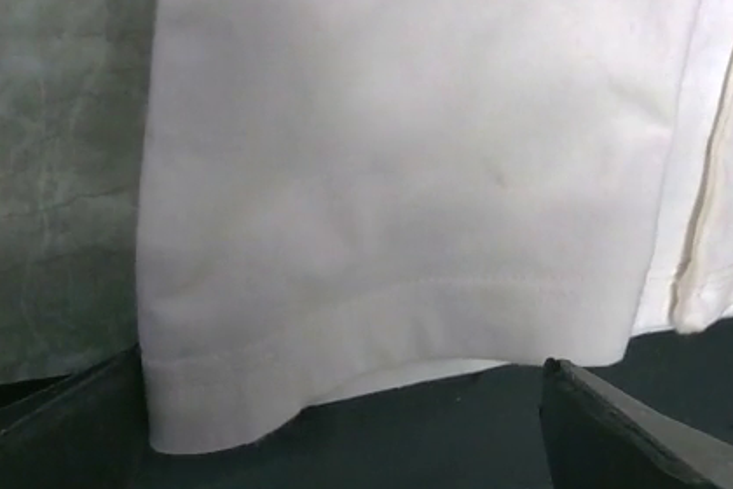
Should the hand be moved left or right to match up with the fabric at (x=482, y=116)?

Right

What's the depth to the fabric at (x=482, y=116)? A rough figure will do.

155 millimeters

